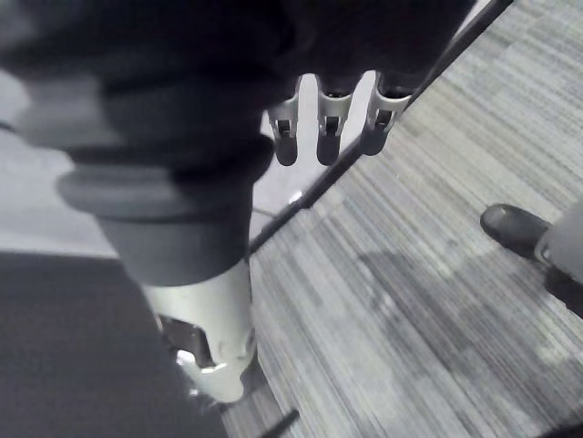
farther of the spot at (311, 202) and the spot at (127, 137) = The spot at (311, 202).
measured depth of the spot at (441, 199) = 60.1 centimeters.
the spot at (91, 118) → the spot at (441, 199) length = 67.3 centimeters.
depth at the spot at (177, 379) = 46.2 centimeters.
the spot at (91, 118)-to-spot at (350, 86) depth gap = 4.9 centimeters.
